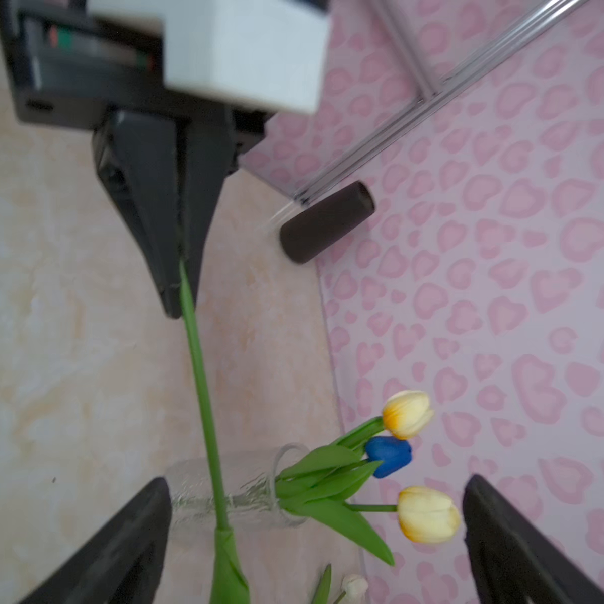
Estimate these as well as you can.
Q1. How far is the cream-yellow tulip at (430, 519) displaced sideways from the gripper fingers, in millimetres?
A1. Right by 86 mm

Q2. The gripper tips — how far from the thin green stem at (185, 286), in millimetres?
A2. Around 97 mm

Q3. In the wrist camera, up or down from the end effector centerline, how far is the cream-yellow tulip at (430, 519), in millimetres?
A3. Down by 155 mm

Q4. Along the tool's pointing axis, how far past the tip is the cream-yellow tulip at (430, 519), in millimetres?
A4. Around 91 mm

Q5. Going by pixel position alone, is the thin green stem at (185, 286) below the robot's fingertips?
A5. No

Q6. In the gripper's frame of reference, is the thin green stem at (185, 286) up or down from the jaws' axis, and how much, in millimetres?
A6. Up by 27 mm

